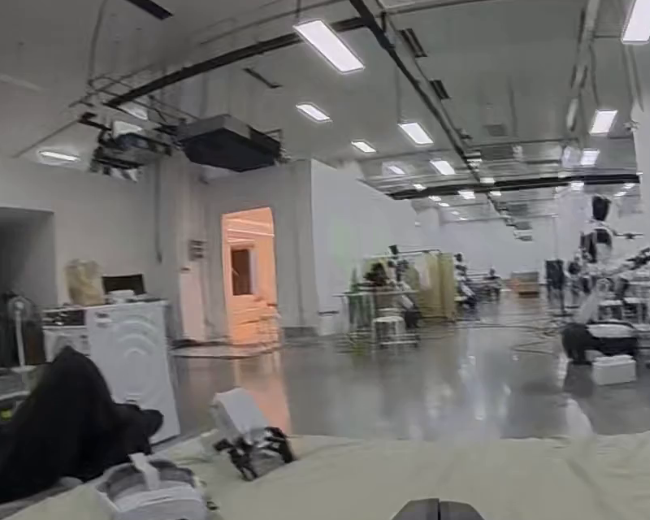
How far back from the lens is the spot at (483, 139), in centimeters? I'd estimate 746.8 cm.
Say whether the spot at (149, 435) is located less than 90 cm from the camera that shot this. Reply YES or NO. NO.
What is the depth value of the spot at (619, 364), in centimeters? That's 283.7 cm.
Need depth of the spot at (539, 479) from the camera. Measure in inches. The spot at (539, 479) sits about 28.0 in away.
